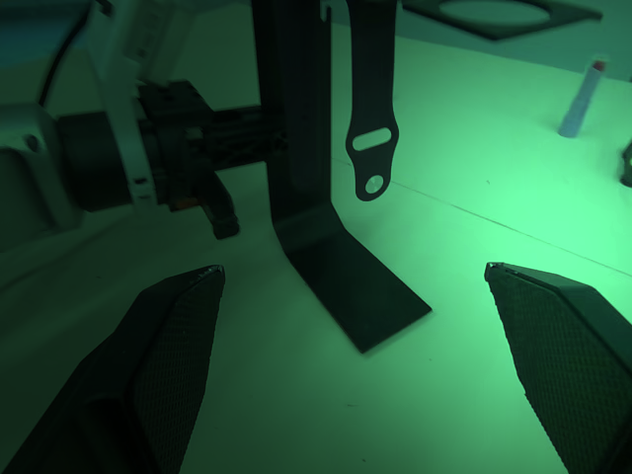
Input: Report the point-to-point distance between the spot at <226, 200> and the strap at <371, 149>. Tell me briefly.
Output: It comes to 81 mm.
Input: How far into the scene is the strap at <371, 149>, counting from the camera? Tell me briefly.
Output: About 208 mm from the camera.
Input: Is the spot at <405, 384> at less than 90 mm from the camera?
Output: no
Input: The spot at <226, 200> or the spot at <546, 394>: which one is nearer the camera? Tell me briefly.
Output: Pretty sure it's the spot at <546, 394>.
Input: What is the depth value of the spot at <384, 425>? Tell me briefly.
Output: Maybe 193 mm.
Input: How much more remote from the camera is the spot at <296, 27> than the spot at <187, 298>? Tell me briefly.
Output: The spot at <296, 27> is 72 mm farther back.
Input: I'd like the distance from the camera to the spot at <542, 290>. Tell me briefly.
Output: The depth is 78 mm.
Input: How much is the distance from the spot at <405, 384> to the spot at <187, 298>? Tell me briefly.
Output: approx 165 mm
